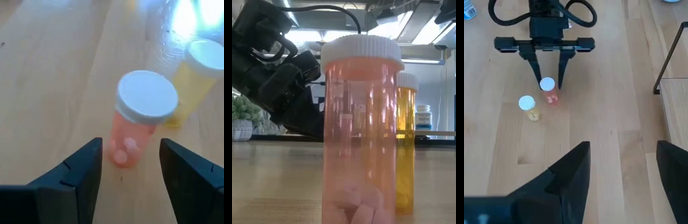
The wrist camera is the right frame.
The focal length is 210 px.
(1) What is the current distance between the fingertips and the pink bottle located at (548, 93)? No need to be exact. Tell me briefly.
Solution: 298 mm away.
